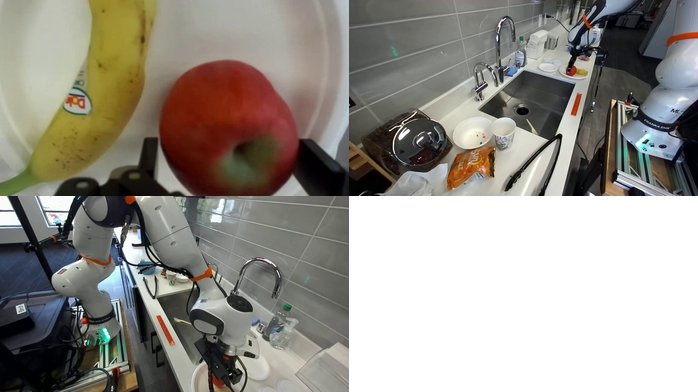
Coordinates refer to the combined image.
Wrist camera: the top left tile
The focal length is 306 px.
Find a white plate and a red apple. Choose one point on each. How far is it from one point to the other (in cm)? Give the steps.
White plate: pixel (235, 20), depth: about 17.1 cm
Red apple: pixel (222, 99), depth: about 13.6 cm
Difference across the image: about 4.9 cm
Depth difference = 17.1 - 13.6 = 3.5 cm
Straight-line distance = sqrt(difference across the image^2 + depth difference^2) = sqrt(4.9^2 + 3.5^2) = 6.0 cm
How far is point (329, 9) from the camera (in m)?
0.159
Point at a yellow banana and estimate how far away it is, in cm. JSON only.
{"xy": [118, 65], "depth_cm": 15.7}
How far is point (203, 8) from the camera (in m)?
0.169
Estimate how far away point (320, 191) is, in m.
0.139
